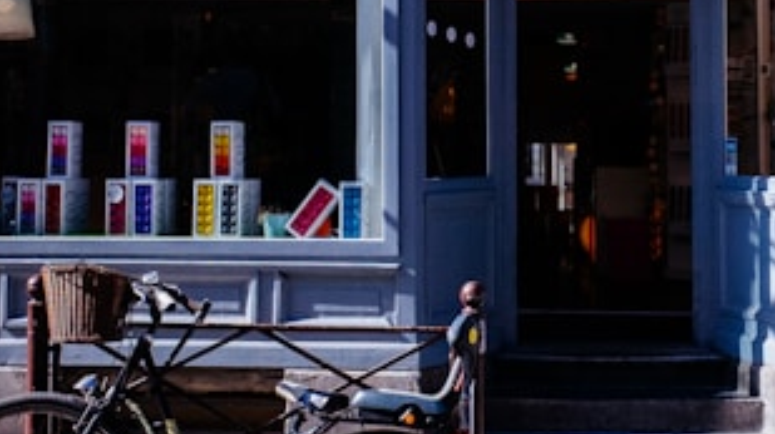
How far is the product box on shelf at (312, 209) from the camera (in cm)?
795.7
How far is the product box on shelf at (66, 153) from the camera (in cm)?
821.1
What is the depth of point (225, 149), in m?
8.148
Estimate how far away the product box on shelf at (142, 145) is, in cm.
817.2
